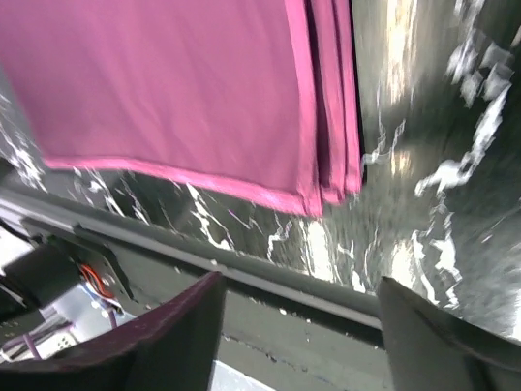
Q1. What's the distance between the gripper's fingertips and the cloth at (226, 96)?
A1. Close to 0.098 m.

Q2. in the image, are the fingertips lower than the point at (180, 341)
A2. No.

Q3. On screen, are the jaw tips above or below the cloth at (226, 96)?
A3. In the image, the jaw tips are below the cloth at (226, 96).

